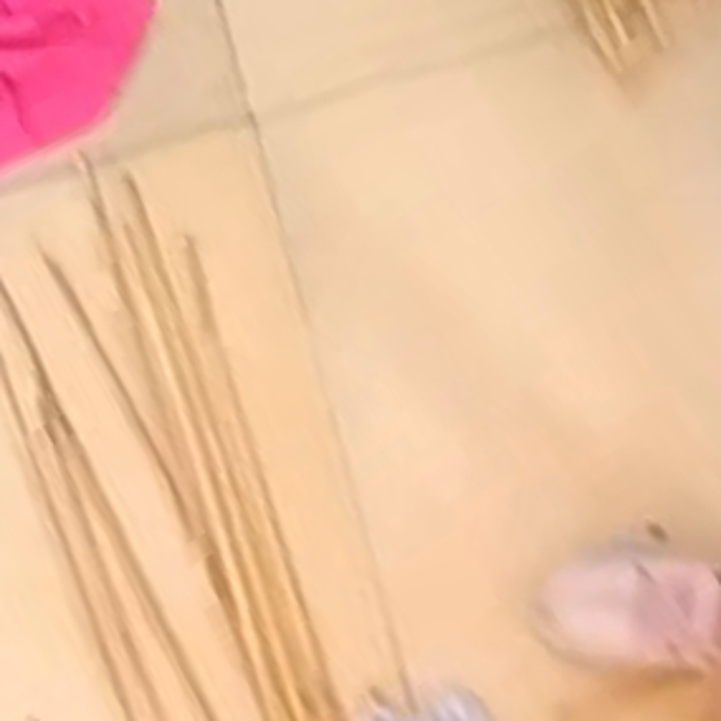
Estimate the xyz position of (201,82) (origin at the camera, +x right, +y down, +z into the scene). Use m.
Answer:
(-0.133, -0.232, 1.331)

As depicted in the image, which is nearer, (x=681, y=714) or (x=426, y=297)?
(x=681, y=714)

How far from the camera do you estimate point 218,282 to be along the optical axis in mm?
1317

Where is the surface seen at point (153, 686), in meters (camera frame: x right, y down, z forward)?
(-0.157, 0.248, 1.270)

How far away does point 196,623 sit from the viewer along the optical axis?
4.182 ft

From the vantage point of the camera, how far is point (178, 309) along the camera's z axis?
1.315m

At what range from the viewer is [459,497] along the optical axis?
50.99 inches

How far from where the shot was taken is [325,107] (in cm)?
131.7

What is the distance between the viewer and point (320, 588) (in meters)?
1.275

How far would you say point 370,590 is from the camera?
4.193ft

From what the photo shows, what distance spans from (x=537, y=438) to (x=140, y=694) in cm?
36.6

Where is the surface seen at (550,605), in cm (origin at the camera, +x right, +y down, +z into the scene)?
(14.8, 18.9, 124.9)

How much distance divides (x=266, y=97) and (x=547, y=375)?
0.327 m

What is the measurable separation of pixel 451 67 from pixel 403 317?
21.1cm

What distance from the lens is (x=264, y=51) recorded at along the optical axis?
4.359 feet

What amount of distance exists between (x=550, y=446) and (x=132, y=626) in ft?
1.169

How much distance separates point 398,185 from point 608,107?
0.608 ft

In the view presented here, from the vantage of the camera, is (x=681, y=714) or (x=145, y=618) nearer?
(x=681, y=714)

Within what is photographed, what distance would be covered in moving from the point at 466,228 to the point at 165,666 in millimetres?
416

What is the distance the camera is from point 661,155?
128.9cm

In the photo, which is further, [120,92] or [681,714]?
[120,92]
